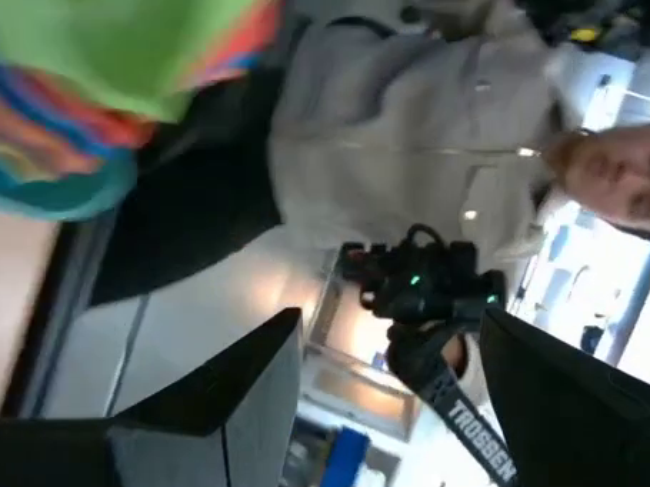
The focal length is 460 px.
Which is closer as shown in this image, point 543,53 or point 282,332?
point 282,332

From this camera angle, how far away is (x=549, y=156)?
625mm

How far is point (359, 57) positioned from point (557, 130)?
0.945ft

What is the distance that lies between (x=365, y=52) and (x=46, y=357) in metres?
0.52

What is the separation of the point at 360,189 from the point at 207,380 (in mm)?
568

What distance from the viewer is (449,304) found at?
442 mm

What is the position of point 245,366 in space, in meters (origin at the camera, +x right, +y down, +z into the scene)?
(-0.013, 0.020, 0.075)

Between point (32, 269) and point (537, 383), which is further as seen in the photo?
point (32, 269)

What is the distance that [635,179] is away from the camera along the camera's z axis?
21.69 inches

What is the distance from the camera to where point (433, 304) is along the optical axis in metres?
0.44

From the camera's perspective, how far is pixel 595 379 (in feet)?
0.22

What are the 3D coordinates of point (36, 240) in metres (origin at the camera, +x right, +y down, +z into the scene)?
(-0.122, -0.001, 0.200)

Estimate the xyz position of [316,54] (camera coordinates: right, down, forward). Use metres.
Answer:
(-0.011, -0.248, 0.609)

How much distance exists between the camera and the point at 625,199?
563 millimetres

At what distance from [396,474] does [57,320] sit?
2.74m

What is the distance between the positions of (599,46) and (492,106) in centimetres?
13.8

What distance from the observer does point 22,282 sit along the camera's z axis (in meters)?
0.20

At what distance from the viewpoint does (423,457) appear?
8.406 ft

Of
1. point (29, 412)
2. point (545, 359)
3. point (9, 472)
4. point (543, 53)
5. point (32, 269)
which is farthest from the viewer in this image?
point (543, 53)

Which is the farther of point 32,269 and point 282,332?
point 32,269

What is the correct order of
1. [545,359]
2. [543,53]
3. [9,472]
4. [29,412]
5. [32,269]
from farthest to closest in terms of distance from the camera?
[543,53]
[29,412]
[32,269]
[545,359]
[9,472]

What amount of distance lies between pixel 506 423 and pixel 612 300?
9.443ft

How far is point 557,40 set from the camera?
0.54 m
